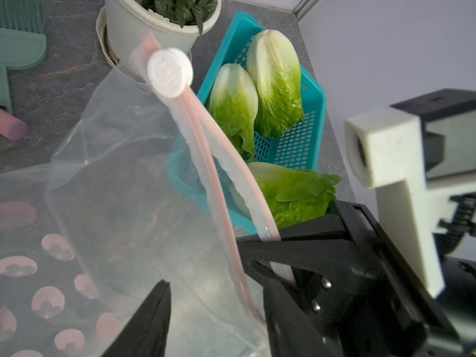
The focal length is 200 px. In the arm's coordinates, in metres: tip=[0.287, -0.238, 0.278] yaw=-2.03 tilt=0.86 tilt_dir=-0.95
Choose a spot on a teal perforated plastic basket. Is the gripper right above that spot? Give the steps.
Teal perforated plastic basket: pixel (292, 151)
Where the gripper would land: (133, 253)
Gap right in the image ≈ 0.302 m
Gap up in the image ≈ 0.191 m
Image right, in the arm's axes = (cos(yaw), sin(yaw)) = (cos(-2.03), sin(-2.03)) = (-0.443, -0.896)
Image up, in the arm's axes = (-sin(yaw), cos(yaw)) = (0.896, -0.443)
Move = gap right × image right + gap up × image up = 0.302 × (-0.443, -0.896) + 0.191 × (0.896, -0.443) = (0.037, -0.355) m
New position = tip + move = (0.287, -0.238) + (0.037, -0.355) = (0.324, -0.593) m
Distance to move = √(0.037² + (-0.355)²) = 0.357 m
Lined up (within 0.02 m)? 0.357 ≥ 0.02, so no
